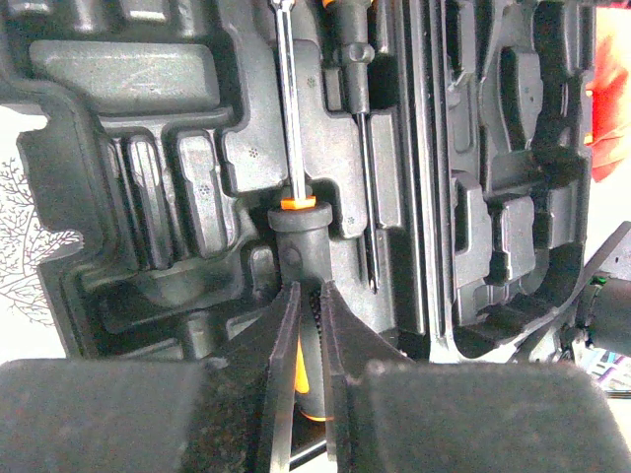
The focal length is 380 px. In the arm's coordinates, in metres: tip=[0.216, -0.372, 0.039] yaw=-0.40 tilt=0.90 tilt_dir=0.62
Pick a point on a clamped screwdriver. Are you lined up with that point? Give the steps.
Clamped screwdriver: pixel (301, 221)
Going straight down, the gripper lands at: (295, 284)
Gap right in the image ≈ -0.008 m
Gap up in the image ≈ 0.028 m
Image right, in the arm's axes = (cos(yaw), sin(yaw)) = (cos(-0.40), sin(-0.40)) = (0.921, -0.389)
Image up, in the arm's axes = (-sin(yaw), cos(yaw)) = (0.389, 0.921)
Move = gap right × image right + gap up × image up = -0.008 × (0.921, -0.389) + 0.028 × (0.389, 0.921) = (0.004, 0.029) m
Goal = tip + move = (0.216, -0.372) + (0.004, 0.029) = (0.220, -0.343) m
Distance to move = √(0.004² + 0.029²) = 0.029 m
Lined up (within 0.02 m)? 0.029 ≥ 0.02, so no
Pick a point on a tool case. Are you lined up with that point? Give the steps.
Tool case: pixel (156, 160)
Going straight down, the gripper lands at: (295, 284)
Gap right in the image ≈ -0.051 m
Gap up in the image ≈ 0.048 m
Image right, in the arm's axes = (cos(yaw), sin(yaw)) = (cos(-0.40), sin(-0.40)) = (0.921, -0.389)
Image up, in the arm's axes = (-sin(yaw), cos(yaw)) = (0.389, 0.921)
Move = gap right × image right + gap up × image up = -0.051 × (0.921, -0.389) + 0.048 × (0.389, 0.921) = (-0.028, 0.064) m
Goal = tip + move = (0.216, -0.372) + (-0.028, 0.064) = (0.188, -0.308) m
Distance to move = √((-0.028)² + 0.064²) = 0.070 m
Lined up (within 0.02 m)? 0.070 ≥ 0.02, so no
